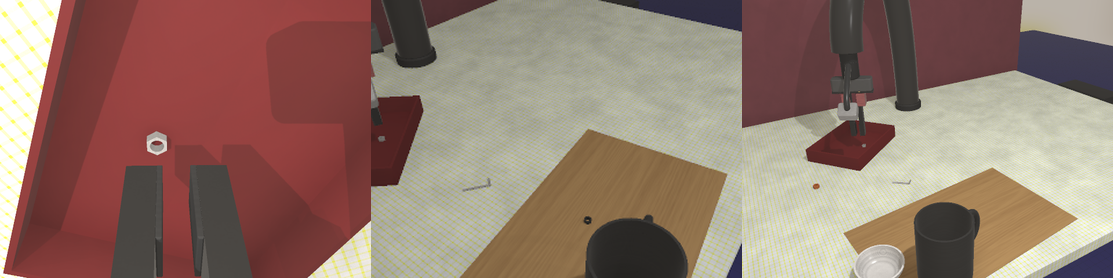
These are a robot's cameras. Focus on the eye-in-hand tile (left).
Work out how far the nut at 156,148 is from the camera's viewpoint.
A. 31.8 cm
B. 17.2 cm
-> B. 17.2 cm
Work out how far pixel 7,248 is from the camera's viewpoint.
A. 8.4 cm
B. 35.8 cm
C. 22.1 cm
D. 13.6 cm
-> C. 22.1 cm
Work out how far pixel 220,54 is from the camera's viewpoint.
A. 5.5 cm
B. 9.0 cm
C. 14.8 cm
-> C. 14.8 cm
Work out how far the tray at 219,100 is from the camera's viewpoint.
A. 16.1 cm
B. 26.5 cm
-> A. 16.1 cm
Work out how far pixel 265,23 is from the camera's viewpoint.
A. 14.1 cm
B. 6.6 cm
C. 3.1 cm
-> A. 14.1 cm
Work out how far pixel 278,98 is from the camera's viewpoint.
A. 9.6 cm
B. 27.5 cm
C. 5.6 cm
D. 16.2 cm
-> D. 16.2 cm
